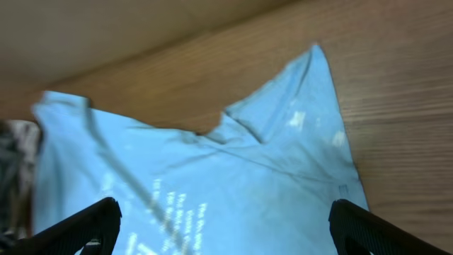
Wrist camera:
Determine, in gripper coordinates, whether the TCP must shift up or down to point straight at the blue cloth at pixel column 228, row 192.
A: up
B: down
B
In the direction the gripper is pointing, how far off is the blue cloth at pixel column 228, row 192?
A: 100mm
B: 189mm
B
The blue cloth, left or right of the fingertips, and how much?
right by 5mm
